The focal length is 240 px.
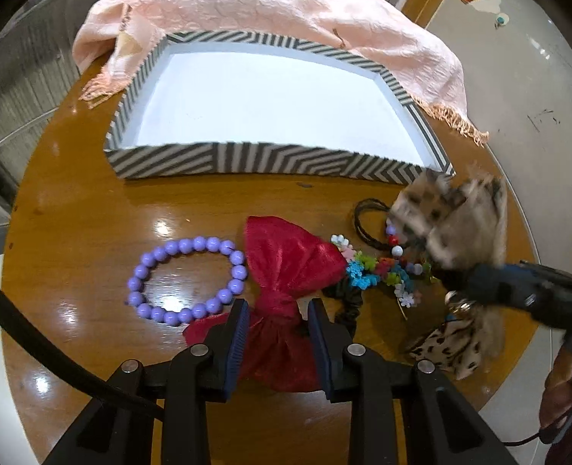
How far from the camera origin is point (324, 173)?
0.190 m

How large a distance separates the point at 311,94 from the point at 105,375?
0.328 meters

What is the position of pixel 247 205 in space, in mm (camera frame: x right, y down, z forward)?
(-28, -20, 167)

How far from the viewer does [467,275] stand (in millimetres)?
89

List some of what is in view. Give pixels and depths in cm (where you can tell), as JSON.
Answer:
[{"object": "striped tray", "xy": [241, 164], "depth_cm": 16.3}, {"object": "purple bead bracelet", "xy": [187, 278]}, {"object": "pink scarf", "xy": [279, 20]}, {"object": "flower-bead string", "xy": [374, 270]}, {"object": "red bow", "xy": [290, 259], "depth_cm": 12.1}]

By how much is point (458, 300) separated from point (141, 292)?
0.617 ft

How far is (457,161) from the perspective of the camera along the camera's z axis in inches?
11.72

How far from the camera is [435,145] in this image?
0.230 metres

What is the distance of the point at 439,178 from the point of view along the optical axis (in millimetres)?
90

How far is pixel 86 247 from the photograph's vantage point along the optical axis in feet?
0.405

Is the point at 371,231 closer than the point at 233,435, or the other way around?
the point at 233,435

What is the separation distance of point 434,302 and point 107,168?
12.18 inches

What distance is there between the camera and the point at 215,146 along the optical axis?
138 millimetres

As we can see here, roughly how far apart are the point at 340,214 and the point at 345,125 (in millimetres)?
116

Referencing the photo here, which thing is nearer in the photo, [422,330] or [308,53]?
[422,330]

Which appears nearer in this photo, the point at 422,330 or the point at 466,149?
the point at 422,330

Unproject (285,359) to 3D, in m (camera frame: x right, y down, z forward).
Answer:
(0.000, 0.062, 0.103)

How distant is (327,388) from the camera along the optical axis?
63mm
